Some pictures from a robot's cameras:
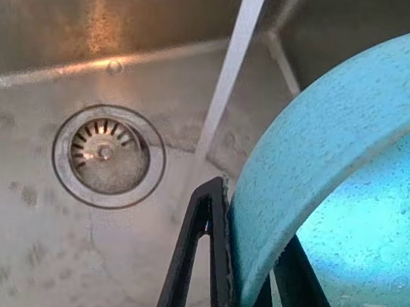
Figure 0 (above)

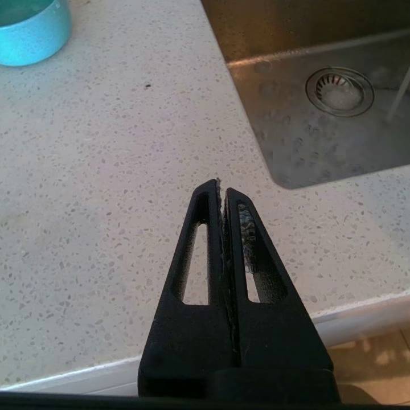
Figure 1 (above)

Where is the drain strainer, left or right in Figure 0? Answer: left
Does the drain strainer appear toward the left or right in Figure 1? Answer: right
